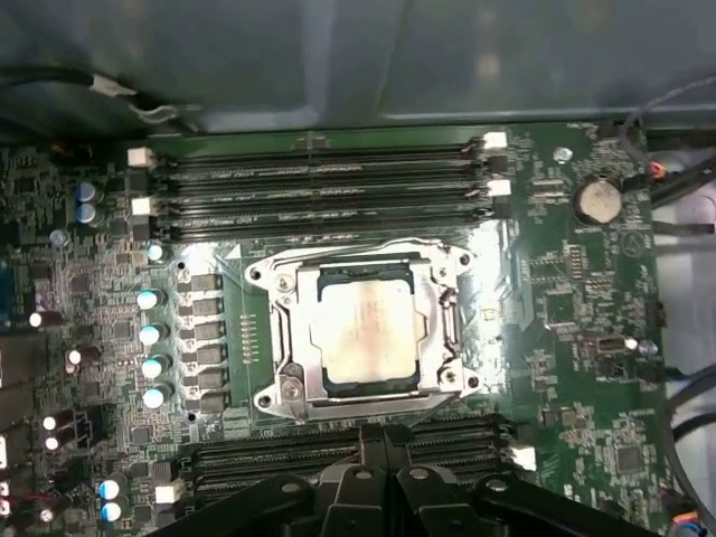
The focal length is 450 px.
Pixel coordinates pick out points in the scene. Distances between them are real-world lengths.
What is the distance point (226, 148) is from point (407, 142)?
0.081 m

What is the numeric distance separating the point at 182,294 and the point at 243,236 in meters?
0.036

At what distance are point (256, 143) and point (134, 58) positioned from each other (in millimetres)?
63

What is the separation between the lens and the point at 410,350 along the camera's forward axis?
0.193 meters

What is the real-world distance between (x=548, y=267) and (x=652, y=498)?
0.399ft

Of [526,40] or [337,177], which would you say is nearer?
[526,40]

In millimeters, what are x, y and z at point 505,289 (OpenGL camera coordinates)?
(69, -7, -205)

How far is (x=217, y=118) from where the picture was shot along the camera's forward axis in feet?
0.616

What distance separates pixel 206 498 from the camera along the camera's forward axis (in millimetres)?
183

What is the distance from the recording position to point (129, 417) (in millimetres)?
189

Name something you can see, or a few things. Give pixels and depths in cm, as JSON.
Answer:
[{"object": "cpu cover", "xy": [294, 294], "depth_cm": 19.4}]

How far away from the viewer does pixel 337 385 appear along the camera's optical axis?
19.4 cm

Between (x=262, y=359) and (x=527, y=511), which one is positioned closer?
(x=527, y=511)

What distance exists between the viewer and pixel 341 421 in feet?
0.644

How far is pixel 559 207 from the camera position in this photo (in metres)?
0.209

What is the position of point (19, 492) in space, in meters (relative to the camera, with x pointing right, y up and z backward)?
(-0.134, -0.088, -0.175)

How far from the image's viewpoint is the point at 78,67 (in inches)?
5.52

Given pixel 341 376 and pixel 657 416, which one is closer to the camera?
pixel 341 376
